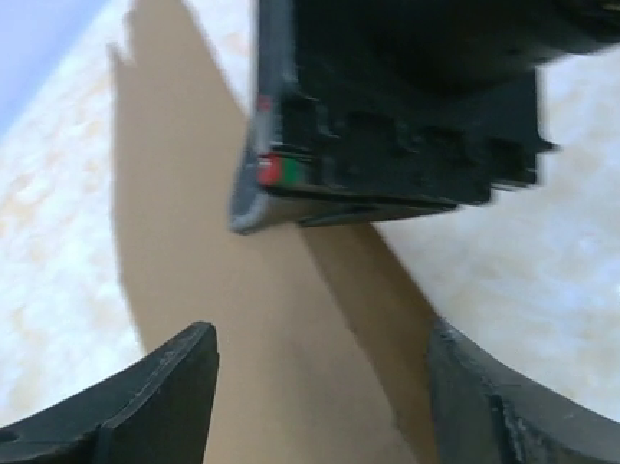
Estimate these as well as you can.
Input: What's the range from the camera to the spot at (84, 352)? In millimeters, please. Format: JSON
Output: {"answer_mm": 506}
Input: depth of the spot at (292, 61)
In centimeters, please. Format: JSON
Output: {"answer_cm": 11.0}
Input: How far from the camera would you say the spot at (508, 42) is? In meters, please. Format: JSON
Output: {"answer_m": 0.102}
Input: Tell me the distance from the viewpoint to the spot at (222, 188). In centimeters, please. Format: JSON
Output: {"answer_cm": 25.1}
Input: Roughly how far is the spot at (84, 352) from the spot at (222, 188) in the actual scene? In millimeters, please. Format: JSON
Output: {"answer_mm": 331}
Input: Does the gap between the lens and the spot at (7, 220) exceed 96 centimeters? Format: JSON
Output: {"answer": false}
